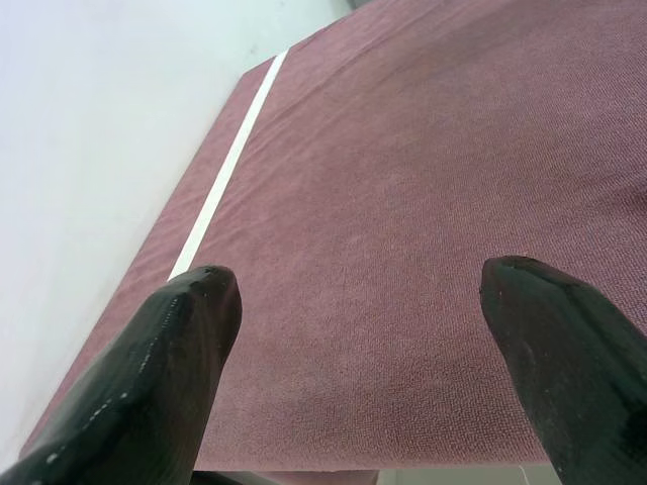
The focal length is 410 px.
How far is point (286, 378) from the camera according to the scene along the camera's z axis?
0.240 metres

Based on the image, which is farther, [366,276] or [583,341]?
[366,276]

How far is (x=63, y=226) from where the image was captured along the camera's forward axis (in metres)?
0.424

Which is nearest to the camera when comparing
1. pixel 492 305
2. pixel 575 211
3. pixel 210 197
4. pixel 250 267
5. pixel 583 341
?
pixel 583 341

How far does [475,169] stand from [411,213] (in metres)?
0.052

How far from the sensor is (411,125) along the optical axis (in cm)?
36.0

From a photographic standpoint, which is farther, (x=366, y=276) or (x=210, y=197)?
(x=210, y=197)

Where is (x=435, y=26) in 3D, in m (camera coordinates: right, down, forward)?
(0.122, -0.243, 0.462)

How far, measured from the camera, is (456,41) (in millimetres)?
410

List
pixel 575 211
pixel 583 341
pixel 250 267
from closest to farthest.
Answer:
pixel 583 341
pixel 575 211
pixel 250 267

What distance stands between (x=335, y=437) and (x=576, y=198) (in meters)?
0.177

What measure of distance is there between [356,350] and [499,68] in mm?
262

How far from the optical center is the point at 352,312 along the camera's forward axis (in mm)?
249

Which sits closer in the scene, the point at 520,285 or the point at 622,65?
the point at 520,285

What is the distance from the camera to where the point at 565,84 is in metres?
0.282

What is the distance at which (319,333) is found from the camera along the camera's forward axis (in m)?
0.250

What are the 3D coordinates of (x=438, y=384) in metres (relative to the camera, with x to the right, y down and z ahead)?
(0.052, 0.067, 0.192)

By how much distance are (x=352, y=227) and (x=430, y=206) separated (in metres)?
0.060

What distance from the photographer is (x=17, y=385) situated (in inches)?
14.01

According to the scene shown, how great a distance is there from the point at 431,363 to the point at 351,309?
0.064 m

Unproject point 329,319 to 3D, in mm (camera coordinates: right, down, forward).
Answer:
(1, 48, 255)

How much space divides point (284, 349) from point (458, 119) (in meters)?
0.219

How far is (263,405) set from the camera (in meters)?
0.236
